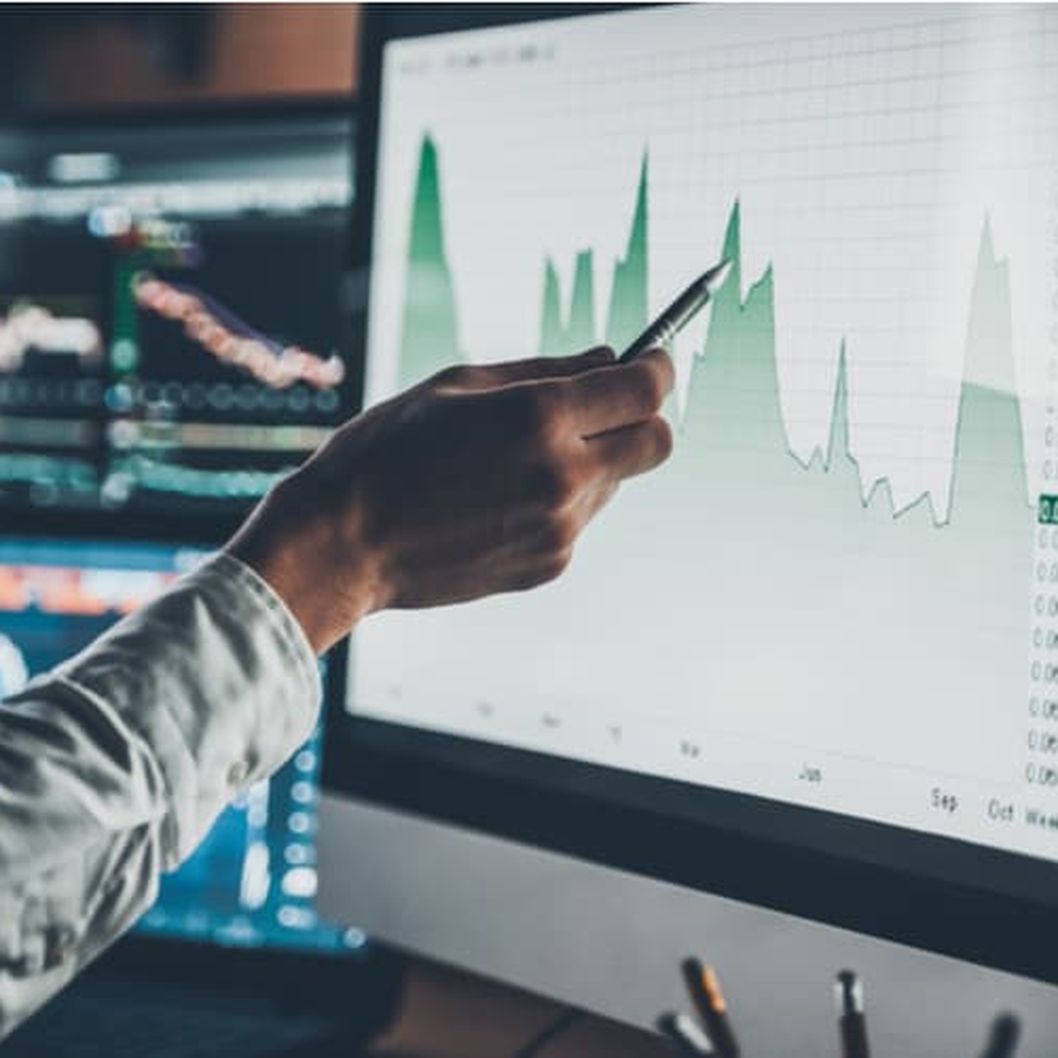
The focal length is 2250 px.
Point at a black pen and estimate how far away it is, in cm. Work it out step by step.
Position in the image: (680, 312)
Edge pixels: (621, 362), (731, 263)
Size in the image = sqrt((731 - 621)**2 + (362 - 263)**2) = 148 px
Physical size ~ 6.5 cm
Distance = focal length * physical size / size in the image = 2250 * 6.5 / 148 = 98.8 cm
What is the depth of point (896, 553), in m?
0.939
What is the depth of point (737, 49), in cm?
100.9
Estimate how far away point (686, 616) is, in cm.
101.5
